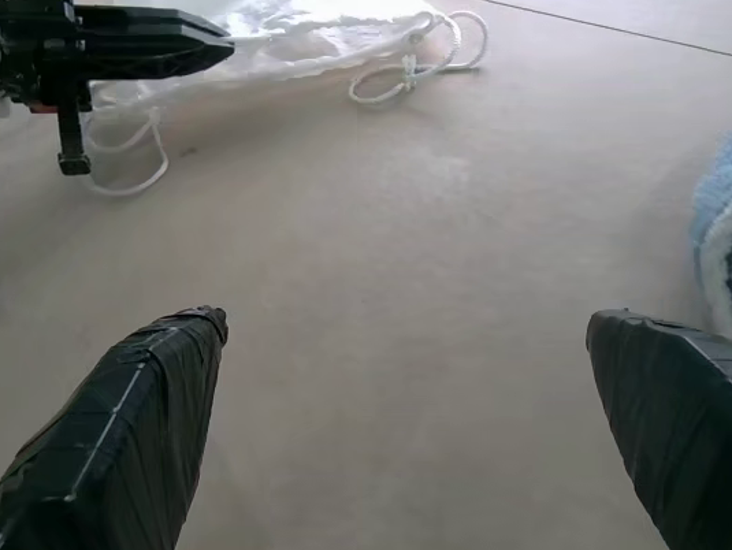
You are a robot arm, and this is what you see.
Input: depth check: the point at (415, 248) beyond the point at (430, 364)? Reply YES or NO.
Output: YES.
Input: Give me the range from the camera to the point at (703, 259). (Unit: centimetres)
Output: 14.6 cm.
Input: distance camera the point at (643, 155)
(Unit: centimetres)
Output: 21.5 cm.
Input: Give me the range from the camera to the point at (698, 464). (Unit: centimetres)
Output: 6.8 cm.
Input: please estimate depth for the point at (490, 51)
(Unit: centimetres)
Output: 28.0 cm.
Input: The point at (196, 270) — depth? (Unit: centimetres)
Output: 20.8 cm.
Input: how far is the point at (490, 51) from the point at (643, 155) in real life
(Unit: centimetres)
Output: 10.4 cm.
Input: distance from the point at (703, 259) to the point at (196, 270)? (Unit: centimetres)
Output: 16.9 cm.
